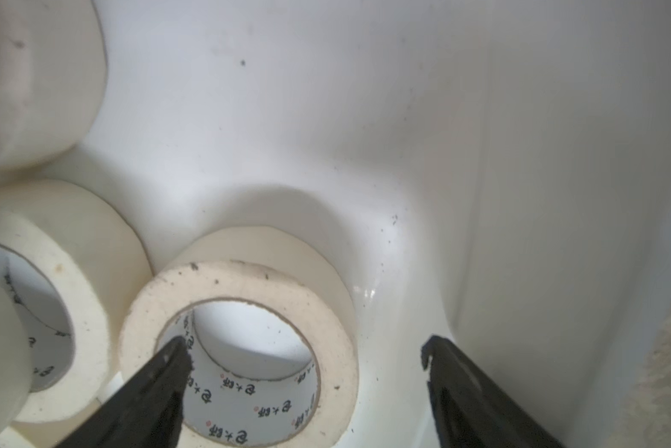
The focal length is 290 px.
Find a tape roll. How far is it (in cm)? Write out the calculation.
Pixel: (39, 232)
Edges: (27, 182), (98, 391)
Apparent span = sqrt((98 - 27)**2 + (391 - 182)**2) = 221 px
Real span ~ 10.3 cm
Depth = focal length * real span / apparent span = 290 * 10.3 / 221 = 13.5 cm
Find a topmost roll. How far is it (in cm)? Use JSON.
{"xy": [34, 111], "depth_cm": 11.5}
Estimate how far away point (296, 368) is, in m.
0.174
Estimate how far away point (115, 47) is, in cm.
13.6
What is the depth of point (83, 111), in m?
0.137
